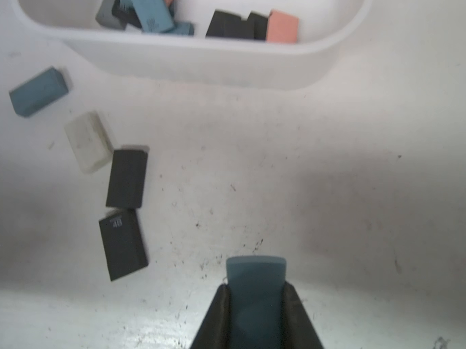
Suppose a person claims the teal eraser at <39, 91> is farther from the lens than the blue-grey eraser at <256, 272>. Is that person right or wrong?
right
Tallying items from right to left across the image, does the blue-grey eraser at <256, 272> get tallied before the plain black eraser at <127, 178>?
yes
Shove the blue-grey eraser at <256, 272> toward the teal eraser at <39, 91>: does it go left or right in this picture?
left
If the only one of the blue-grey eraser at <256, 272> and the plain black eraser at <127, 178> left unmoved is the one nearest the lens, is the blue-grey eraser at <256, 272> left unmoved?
yes
